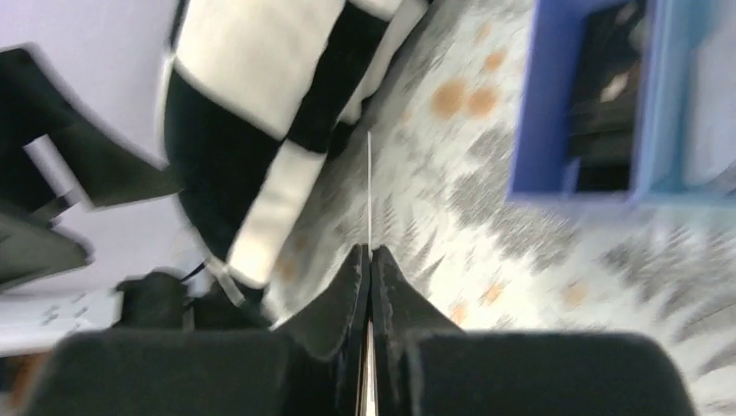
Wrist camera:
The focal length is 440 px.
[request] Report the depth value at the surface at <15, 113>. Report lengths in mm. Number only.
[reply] 247
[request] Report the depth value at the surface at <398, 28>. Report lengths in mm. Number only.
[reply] 417
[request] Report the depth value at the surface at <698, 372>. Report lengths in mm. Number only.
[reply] 234
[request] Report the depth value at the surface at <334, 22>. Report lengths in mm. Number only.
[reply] 375
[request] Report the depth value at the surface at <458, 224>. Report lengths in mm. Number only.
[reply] 373
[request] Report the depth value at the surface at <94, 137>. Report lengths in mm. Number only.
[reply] 244
